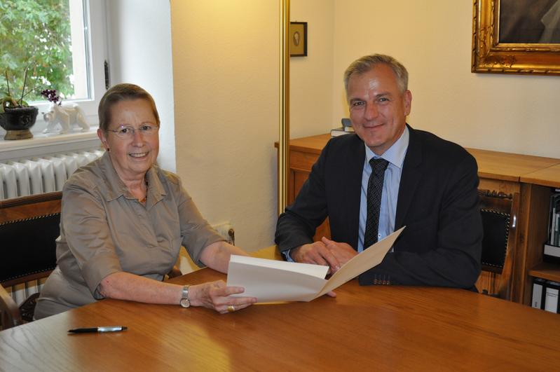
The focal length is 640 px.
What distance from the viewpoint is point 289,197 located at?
3691 millimetres

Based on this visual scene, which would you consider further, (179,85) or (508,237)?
(179,85)

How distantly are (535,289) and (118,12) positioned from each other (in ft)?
8.19

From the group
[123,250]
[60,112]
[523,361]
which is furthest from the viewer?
[60,112]

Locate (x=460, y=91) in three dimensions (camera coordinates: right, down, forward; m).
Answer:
(0.99, -0.52, 3.51)

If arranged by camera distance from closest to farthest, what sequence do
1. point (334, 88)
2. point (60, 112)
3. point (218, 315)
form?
point (218, 315) < point (60, 112) < point (334, 88)

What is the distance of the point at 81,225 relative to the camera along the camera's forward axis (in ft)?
6.02

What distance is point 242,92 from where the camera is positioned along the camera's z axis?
3.50m

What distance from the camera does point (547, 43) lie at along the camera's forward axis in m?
3.13

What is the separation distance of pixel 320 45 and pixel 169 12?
47.6 inches

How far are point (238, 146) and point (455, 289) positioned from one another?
1.98 meters

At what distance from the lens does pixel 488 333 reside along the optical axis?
1482 mm

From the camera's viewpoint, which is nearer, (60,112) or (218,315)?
(218,315)

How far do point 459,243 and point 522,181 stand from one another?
3.34 ft

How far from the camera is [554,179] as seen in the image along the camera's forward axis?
268cm

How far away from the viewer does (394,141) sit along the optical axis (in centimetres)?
213

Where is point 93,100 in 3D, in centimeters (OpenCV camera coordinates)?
(-100, -46, 340)

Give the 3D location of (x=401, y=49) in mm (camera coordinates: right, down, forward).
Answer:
(714, -800, 3727)

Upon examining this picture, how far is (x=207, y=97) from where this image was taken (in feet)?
10.9

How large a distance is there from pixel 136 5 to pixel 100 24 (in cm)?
26

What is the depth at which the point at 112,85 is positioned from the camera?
11.2 ft

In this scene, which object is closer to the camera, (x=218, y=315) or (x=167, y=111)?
(x=218, y=315)

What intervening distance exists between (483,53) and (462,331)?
7.34ft
